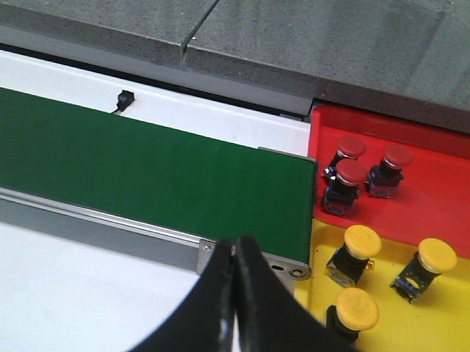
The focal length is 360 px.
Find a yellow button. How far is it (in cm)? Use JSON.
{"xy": [356, 308], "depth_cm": 31.9}
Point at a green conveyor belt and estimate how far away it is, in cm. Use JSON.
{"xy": [211, 188], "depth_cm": 40.6}
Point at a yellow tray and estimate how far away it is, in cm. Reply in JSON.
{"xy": [433, 324], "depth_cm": 39.4}
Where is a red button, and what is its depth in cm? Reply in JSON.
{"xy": [349, 146], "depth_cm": 47.2}
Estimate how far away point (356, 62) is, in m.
0.60
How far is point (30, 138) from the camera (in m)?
0.42
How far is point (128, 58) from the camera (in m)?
0.62
